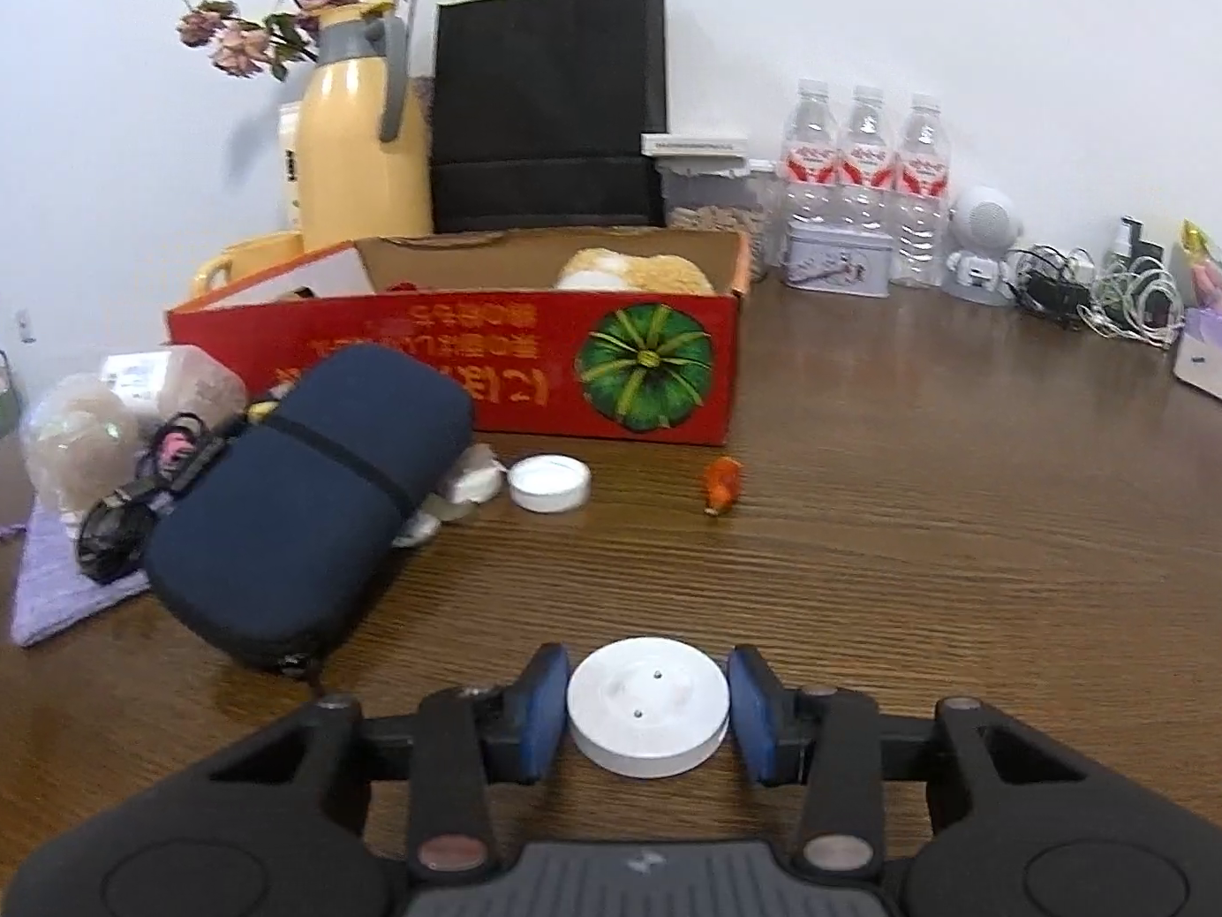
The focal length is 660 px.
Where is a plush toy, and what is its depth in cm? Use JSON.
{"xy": [639, 270], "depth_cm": 40.6}
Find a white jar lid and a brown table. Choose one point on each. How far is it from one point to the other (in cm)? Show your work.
White jar lid: at (549, 484), depth ~ 24.8 cm
Brown table: at (955, 540), depth ~ 23.3 cm
Gap in the image plane ~ 15.7 cm
Depth gap = 24.8 - 23.3 = 1.5 cm
Distance = sqrt(gap in the image plane**2 + depth gap**2) = sqrt(15.7**2 + 1.5**2) = 15.8 cm
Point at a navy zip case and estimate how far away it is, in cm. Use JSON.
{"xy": [304, 478], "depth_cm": 19.0}
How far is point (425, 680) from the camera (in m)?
0.17
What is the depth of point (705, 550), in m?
0.23
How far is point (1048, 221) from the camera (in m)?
0.62
